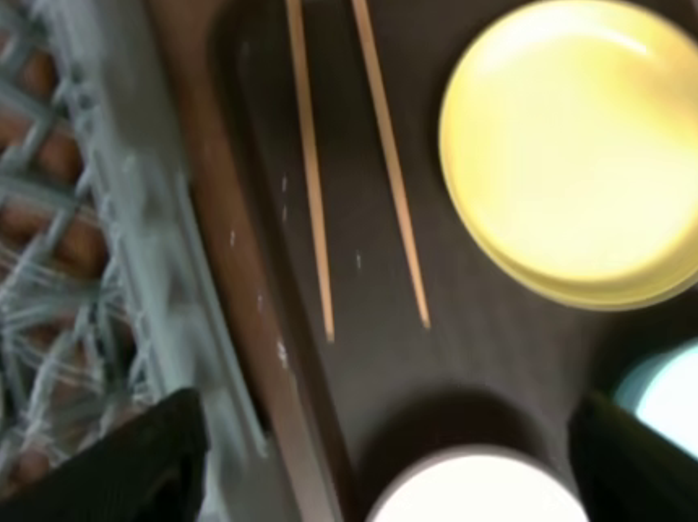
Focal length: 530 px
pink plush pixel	Not visible
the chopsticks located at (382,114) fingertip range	0.245 m
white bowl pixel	(476,493)
